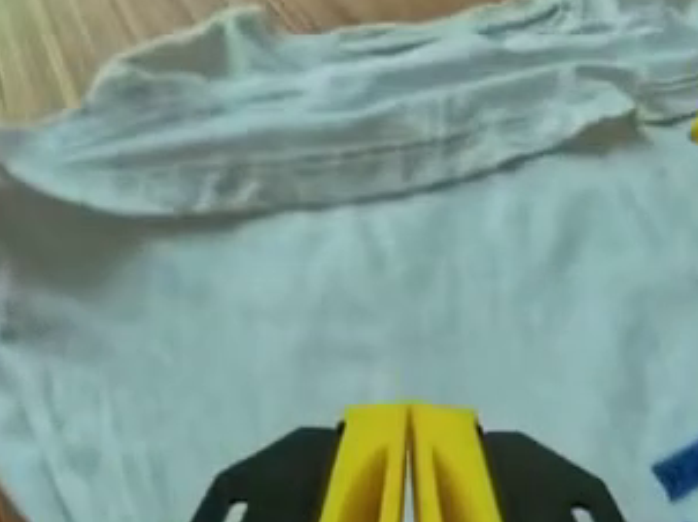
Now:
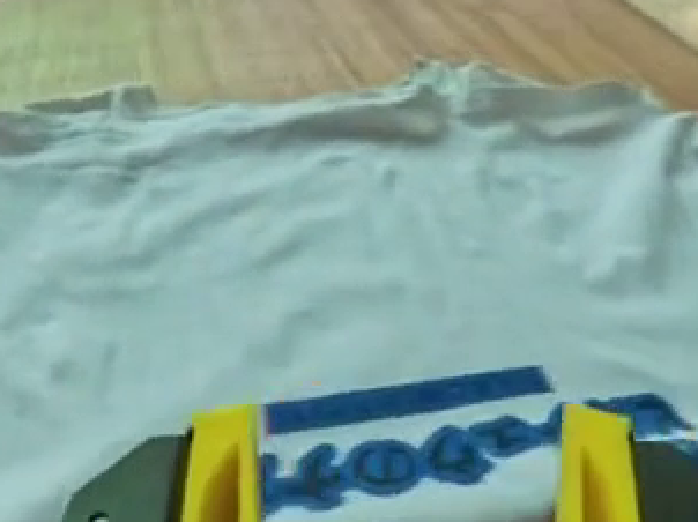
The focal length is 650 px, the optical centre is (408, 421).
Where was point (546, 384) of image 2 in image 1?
out of view
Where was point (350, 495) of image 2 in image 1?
out of view
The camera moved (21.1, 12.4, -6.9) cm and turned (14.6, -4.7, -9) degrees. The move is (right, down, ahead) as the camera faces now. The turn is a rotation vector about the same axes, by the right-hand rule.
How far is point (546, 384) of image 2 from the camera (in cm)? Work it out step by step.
Same point in image 1: out of view, so can't triangulate
Depth by eye ≈ 38.2 cm
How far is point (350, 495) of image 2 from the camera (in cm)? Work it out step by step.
Same point in image 1: out of view, so can't triangulate
Depth by eye ≈ 30.9 cm
